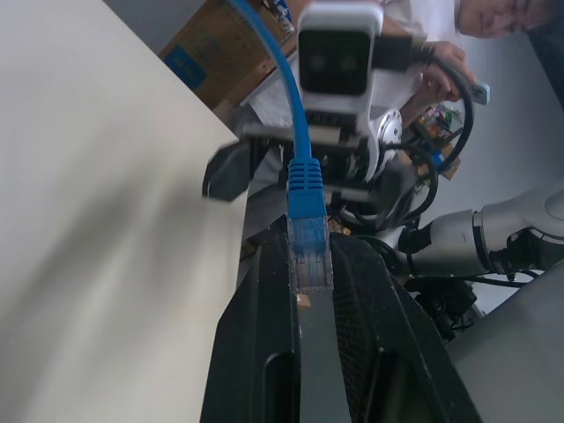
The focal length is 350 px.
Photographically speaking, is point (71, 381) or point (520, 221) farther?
point (520, 221)

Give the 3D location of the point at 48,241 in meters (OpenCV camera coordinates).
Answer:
(-0.141, 0.017, 0.207)

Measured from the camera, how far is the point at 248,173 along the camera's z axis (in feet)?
0.662

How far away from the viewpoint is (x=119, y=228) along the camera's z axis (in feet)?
0.855

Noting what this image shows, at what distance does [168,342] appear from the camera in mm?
234

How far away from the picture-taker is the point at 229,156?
18.1 centimetres

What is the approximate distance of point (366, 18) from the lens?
166 millimetres

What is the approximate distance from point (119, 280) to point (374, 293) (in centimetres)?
20.9

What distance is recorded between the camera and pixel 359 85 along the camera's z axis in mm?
193

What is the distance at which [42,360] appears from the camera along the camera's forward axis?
0.552 ft

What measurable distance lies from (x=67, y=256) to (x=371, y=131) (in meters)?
0.201

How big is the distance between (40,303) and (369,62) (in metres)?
0.216

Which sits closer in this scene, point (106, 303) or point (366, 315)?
point (366, 315)

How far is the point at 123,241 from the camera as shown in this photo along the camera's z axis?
257 mm

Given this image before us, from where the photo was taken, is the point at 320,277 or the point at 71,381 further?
the point at 71,381

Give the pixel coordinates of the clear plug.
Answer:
[307, 256]

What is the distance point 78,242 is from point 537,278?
369 millimetres

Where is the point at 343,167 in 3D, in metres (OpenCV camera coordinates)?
(0.037, -0.027, 0.208)
